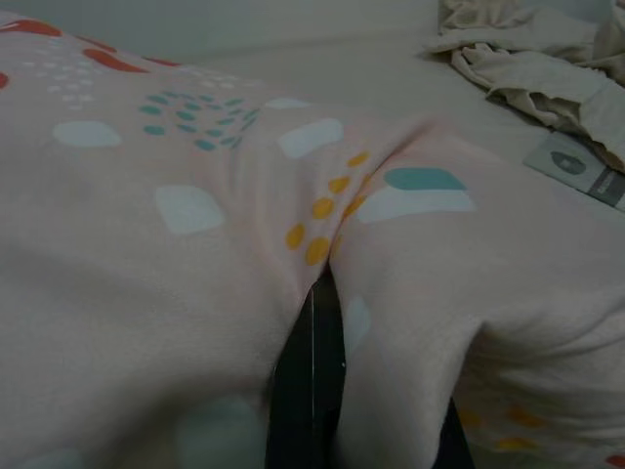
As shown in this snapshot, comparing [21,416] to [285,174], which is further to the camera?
[285,174]

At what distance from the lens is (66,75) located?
14.2 cm

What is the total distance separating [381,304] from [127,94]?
0.127m

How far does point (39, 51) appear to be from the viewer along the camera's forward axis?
15.4cm

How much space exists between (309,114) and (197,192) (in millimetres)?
58

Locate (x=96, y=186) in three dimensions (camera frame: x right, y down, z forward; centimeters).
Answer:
(-5.3, -1.1, 9.7)

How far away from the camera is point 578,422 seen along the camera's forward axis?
0.249ft

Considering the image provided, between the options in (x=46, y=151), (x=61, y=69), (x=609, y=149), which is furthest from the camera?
(x=609, y=149)

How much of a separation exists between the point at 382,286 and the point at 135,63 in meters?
0.166

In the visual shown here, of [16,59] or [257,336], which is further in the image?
[16,59]

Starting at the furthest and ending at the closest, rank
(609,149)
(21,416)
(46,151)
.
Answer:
(609,149)
(46,151)
(21,416)

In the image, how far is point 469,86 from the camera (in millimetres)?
793

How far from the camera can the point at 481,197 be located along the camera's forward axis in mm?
98

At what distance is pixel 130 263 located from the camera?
8.3cm

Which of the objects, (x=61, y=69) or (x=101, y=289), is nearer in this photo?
(x=101, y=289)

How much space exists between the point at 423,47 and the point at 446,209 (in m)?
0.896

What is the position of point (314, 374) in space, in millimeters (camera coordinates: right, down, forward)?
(0, 25, 68)

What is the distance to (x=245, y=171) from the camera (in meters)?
0.122

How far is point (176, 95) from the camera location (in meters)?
0.162

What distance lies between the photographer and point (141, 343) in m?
0.072

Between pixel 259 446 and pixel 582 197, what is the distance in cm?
63.2

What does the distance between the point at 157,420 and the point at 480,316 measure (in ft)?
0.191

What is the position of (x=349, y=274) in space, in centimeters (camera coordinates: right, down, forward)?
(0.8, 0.9, 8.4)
